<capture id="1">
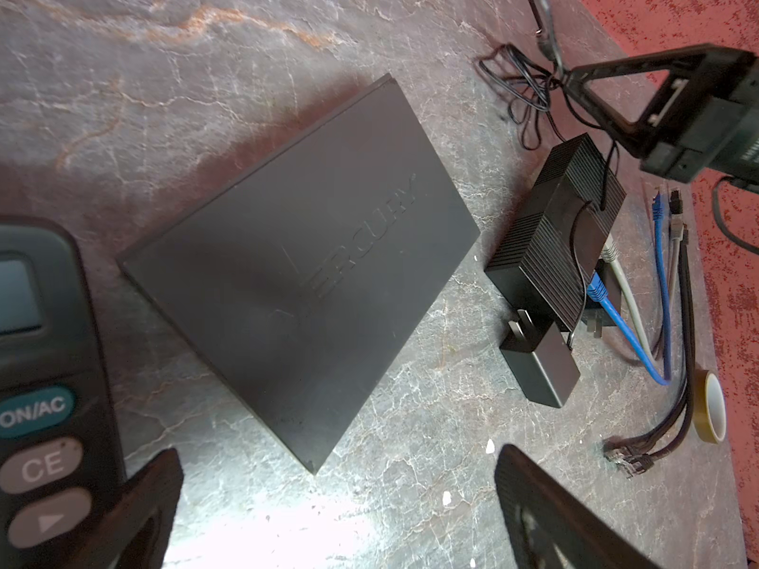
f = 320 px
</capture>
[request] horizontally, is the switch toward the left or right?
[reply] right
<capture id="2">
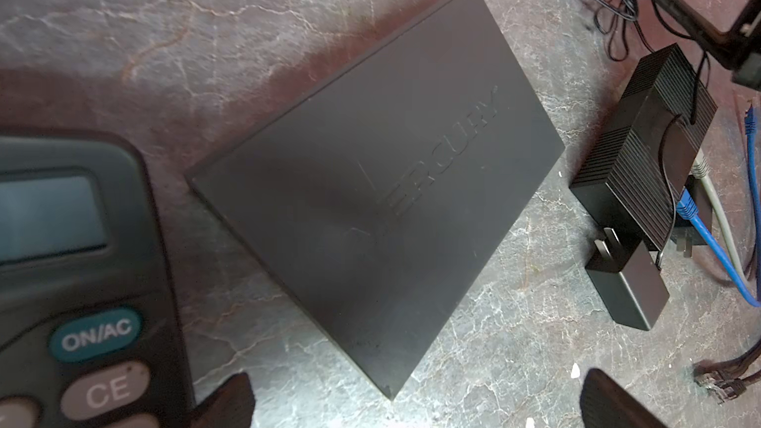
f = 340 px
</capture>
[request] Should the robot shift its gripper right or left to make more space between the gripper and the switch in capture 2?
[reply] left
